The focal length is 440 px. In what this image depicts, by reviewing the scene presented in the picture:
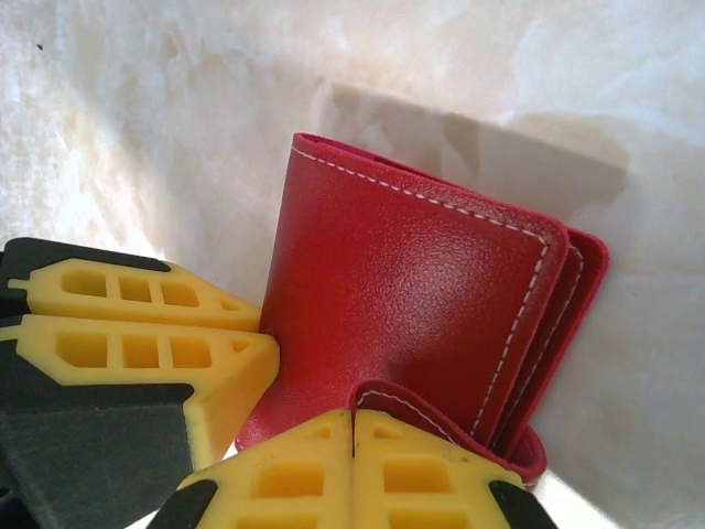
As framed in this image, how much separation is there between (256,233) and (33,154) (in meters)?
0.243

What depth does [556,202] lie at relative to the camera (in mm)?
86

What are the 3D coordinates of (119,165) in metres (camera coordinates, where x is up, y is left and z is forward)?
(0.050, 0.113, 0.209)

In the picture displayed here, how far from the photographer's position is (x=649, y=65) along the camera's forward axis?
2.90 inches

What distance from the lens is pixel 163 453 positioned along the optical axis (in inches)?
3.84

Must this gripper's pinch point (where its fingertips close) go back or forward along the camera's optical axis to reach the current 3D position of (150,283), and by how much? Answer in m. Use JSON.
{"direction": "forward", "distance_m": 0.026}

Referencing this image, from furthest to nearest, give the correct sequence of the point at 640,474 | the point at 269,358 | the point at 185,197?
the point at 185,197, the point at 269,358, the point at 640,474

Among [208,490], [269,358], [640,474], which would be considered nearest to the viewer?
[208,490]

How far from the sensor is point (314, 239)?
102 millimetres

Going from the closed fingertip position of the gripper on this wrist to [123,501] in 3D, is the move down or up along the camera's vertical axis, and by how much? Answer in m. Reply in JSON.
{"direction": "down", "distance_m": 0.019}

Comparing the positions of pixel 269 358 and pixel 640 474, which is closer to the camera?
pixel 640 474

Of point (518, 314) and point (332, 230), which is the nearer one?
point (518, 314)

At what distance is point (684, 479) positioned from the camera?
0.077m

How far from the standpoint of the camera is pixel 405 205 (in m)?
0.084

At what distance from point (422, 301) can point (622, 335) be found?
0.038 m

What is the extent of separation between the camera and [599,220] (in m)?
0.081

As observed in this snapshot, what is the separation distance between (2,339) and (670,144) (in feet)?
0.426

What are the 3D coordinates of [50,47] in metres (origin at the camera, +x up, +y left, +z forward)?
(0.130, 0.177, 0.251)

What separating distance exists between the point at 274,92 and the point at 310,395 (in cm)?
9.1

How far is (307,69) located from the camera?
0.124m

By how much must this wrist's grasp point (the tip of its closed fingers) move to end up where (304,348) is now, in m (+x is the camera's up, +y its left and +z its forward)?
(0.015, 0.013, 0.018)

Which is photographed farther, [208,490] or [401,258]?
[401,258]

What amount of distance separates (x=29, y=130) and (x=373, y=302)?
317 mm

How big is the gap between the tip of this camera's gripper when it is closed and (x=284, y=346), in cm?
3.4

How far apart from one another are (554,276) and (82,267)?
0.112 meters

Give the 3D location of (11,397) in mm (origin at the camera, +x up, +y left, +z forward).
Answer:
(-23, 61, 77)

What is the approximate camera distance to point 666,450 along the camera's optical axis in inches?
3.08
